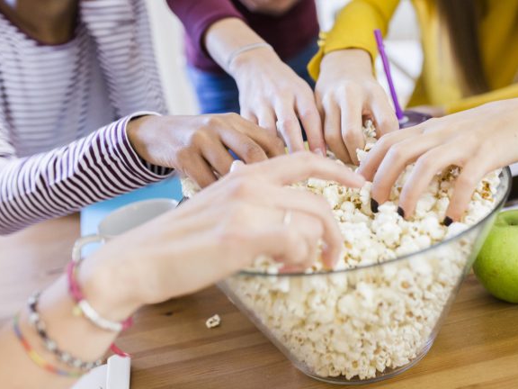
Euclidean the spot at (60, 304)–the white mug at (124, 221) - 25 cm
the white mug depth (from camera) - 82 cm
distance from camera to the spot at (125, 270) - 58 cm
the spot at (60, 304) distance to camera - 58 cm
the spot at (267, 82) → the spot at (54, 72) length - 36 cm
the spot at (267, 82)-the spot at (54, 72) closer to camera - the spot at (267, 82)
